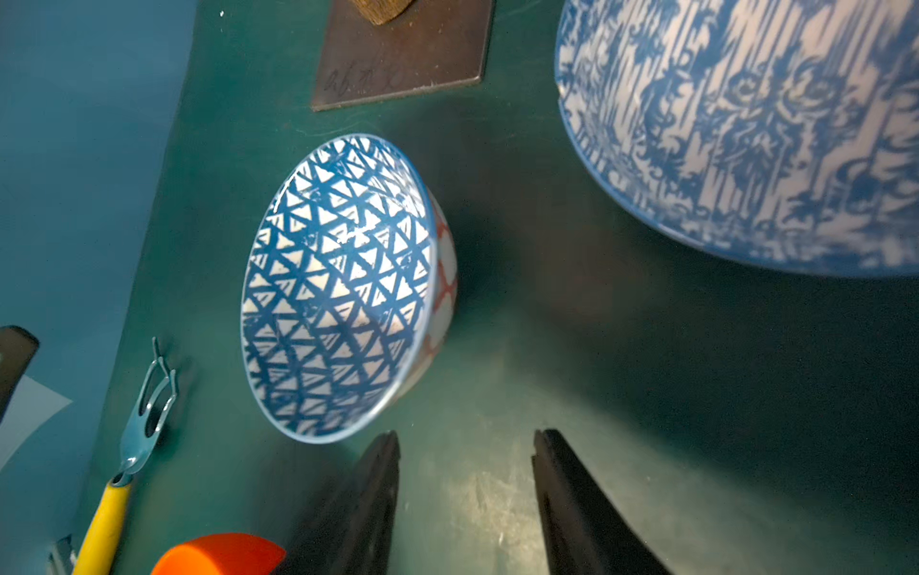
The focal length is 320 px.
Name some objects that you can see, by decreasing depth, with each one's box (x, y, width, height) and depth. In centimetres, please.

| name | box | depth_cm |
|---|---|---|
| yellow handled utensil | [72, 337, 106, 238] | 29.6 |
| brown rectangular board | [311, 0, 182, 111] | 19.6 |
| blue white patterned bowl | [241, 135, 214, 308] | 16.7 |

